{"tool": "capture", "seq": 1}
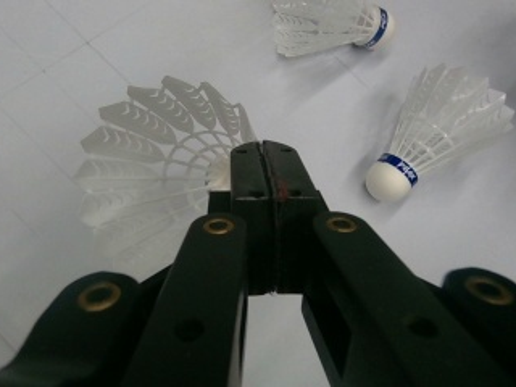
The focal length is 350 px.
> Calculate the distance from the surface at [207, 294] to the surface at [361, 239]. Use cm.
about 3.6 centimeters
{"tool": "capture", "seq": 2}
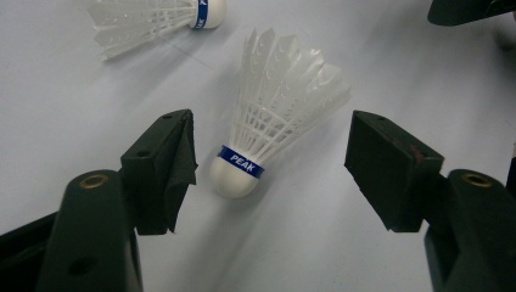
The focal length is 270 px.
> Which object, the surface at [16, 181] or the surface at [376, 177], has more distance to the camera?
the surface at [16, 181]
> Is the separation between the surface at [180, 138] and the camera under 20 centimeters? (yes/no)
yes
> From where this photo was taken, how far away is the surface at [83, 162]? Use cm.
about 15.8 centimeters
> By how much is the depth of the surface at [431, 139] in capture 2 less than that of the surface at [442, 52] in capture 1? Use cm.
18.4 centimeters
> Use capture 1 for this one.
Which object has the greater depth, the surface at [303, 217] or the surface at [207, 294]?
the surface at [303, 217]
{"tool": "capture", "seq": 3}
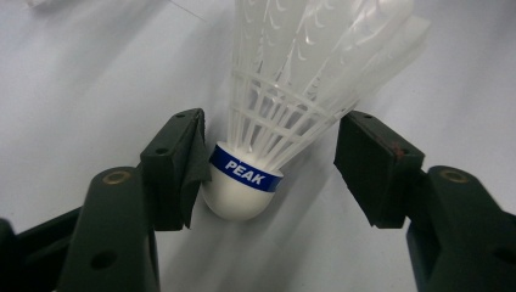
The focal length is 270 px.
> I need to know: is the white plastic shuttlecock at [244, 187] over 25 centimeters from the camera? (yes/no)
no
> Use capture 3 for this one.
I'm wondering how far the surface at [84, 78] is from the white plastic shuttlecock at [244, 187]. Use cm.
about 9.3 centimeters
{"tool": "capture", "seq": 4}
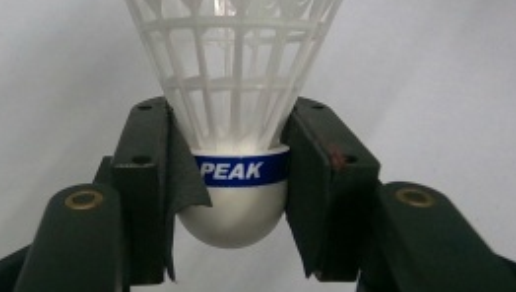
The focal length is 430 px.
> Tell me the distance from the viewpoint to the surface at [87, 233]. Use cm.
about 6.5 centimeters
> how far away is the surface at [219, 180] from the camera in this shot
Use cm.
about 9.5 centimeters
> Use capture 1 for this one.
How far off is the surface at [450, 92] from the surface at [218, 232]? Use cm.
about 32.4 centimeters
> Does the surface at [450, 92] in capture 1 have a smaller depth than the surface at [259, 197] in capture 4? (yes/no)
no
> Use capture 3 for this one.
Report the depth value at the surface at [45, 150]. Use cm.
about 10.6 centimeters
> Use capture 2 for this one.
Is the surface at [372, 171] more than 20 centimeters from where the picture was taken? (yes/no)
no
